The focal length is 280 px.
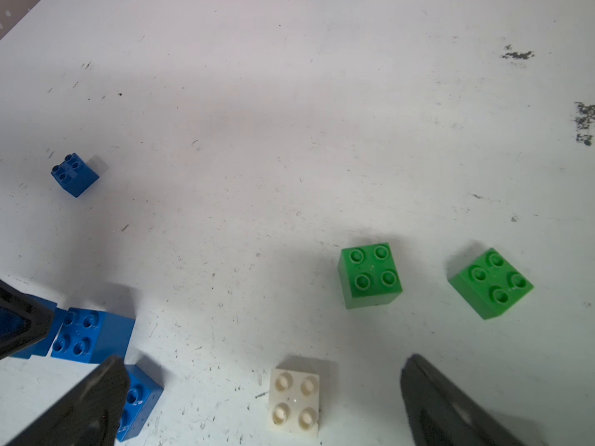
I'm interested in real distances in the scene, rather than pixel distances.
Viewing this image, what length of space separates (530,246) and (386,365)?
0.139 m

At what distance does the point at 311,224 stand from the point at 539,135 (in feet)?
0.714

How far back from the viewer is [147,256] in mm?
246

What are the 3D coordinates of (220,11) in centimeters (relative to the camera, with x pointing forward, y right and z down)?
(39.9, -11.8, -29.7)

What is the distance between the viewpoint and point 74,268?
0.802 feet

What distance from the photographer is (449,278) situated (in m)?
0.228

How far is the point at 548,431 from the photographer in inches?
7.51

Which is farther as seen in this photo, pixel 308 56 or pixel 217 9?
pixel 217 9

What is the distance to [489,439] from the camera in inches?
2.74

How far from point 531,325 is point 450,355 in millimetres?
58

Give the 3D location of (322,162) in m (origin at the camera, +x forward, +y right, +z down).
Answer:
(0.277, 0.022, -0.056)

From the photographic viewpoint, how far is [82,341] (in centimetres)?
18.0

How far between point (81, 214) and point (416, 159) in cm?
33.6

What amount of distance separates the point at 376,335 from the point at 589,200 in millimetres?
197

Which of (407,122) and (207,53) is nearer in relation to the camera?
(407,122)

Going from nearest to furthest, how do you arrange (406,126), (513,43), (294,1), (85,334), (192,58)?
(85,334)
(406,126)
(513,43)
(192,58)
(294,1)

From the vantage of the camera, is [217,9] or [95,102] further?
[217,9]

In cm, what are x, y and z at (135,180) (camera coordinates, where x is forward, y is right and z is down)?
(28.2, -17.5, -4.2)

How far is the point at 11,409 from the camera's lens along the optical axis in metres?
0.200

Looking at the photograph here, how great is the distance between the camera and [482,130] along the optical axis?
0.923 feet

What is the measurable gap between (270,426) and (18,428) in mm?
198

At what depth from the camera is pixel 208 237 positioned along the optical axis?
251 millimetres

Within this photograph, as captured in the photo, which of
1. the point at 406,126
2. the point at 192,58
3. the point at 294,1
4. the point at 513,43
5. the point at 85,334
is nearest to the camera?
the point at 85,334
